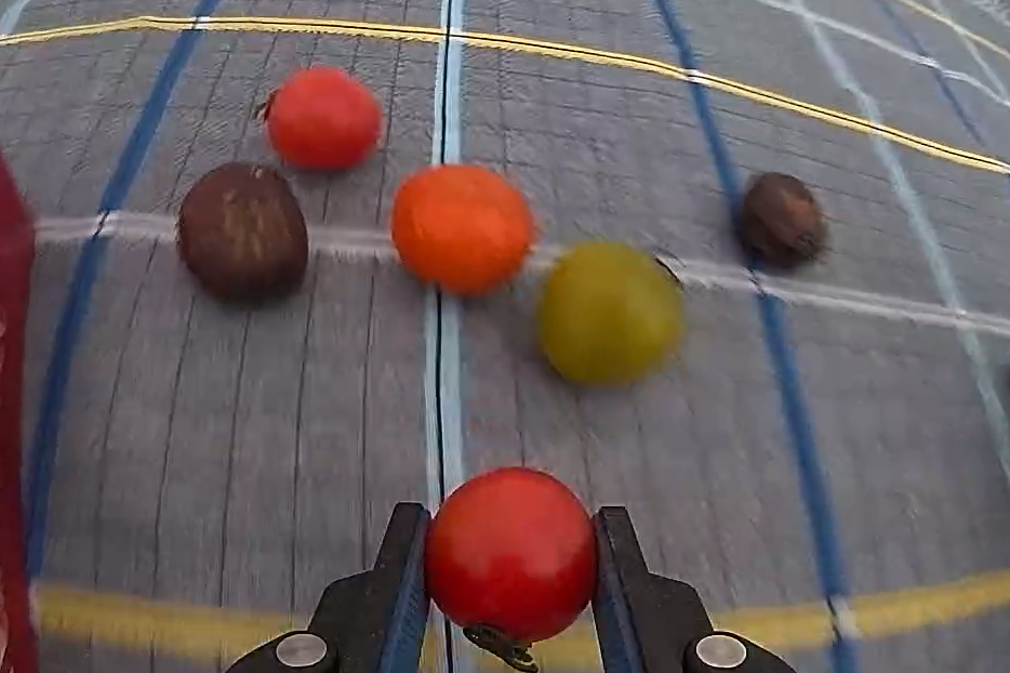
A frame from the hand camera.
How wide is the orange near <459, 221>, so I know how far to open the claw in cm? 3.6
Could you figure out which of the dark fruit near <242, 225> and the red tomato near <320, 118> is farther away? red tomato
